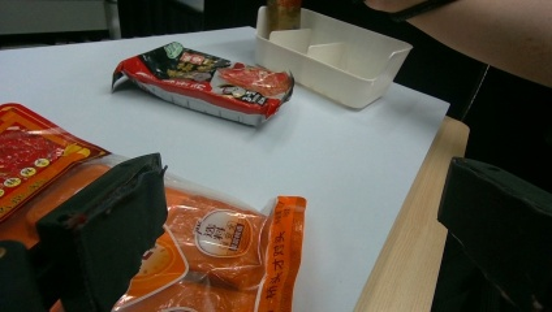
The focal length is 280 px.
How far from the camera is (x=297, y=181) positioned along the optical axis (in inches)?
10.37

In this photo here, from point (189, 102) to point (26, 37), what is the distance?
177.9 cm

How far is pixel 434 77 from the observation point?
1.944 feet

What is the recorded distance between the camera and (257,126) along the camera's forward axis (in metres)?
0.33

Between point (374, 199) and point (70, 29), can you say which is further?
point (70, 29)

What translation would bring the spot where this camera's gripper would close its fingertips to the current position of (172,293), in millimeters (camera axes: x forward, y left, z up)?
(21, 59, -59)

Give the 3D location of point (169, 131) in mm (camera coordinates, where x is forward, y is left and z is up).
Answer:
(284, 106, 24)

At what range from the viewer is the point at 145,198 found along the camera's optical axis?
0.08m

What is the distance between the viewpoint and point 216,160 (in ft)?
0.86

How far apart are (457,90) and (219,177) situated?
0.56 meters

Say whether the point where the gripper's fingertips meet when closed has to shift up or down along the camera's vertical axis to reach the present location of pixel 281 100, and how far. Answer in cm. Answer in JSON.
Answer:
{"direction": "up", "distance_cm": 7.0}

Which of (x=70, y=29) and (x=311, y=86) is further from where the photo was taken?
(x=70, y=29)

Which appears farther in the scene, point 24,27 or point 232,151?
point 24,27

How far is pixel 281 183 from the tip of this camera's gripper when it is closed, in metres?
0.14

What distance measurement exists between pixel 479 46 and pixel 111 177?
1.319 feet

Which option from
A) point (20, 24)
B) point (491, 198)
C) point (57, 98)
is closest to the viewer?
point (491, 198)

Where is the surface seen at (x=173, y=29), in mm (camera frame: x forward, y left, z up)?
(2554, 918, 1153)

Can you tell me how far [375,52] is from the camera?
0.48 meters

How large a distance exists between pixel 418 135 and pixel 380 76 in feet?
0.33

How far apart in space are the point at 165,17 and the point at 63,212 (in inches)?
111.10

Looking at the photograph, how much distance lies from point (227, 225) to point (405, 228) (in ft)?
0.61

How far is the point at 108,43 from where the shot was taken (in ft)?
1.46

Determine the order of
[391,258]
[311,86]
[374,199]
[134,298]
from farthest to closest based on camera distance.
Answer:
[311,86] > [374,199] > [391,258] > [134,298]

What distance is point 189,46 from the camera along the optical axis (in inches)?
20.16

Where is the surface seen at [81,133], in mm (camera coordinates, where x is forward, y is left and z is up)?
(255, 176, 20)

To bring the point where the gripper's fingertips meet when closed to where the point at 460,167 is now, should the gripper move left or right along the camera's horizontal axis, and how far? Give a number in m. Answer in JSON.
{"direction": "right", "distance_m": 0.043}

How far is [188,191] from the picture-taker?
208 millimetres
